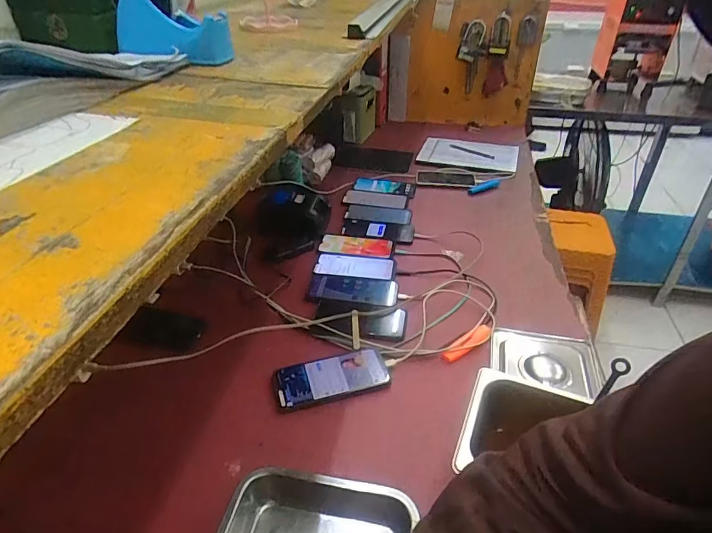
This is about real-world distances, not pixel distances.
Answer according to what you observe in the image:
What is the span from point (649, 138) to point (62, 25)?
8.375 feet

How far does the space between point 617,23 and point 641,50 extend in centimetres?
19.6

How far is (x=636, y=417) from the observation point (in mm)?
283

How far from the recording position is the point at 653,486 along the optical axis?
0.285 m

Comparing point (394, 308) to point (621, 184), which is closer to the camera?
point (394, 308)

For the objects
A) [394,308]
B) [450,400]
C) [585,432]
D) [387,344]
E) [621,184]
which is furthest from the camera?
[621,184]

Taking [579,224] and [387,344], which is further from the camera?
[579,224]

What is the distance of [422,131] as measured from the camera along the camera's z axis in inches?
62.65

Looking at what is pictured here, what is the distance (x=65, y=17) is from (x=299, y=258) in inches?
21.48

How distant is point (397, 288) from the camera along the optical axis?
0.877 meters

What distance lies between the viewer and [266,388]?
69.3cm

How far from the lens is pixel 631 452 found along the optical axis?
0.940 feet

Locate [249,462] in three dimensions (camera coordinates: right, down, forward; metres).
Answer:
(-0.140, 0.258, 0.604)

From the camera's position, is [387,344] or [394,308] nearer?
[387,344]

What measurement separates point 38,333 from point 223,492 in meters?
0.487

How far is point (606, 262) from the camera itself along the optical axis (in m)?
1.520

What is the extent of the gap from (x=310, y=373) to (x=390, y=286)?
0.834 ft

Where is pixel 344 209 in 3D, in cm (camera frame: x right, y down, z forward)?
(-2.9, -14.1, 112.9)

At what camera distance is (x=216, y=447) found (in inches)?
23.98

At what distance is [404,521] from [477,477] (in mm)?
226

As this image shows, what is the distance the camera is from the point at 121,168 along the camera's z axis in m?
0.320

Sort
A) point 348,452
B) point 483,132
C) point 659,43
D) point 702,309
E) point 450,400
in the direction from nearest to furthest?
1. point 348,452
2. point 450,400
3. point 483,132
4. point 659,43
5. point 702,309

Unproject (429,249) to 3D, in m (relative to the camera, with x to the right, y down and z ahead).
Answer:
(0.162, -0.038, 1.006)
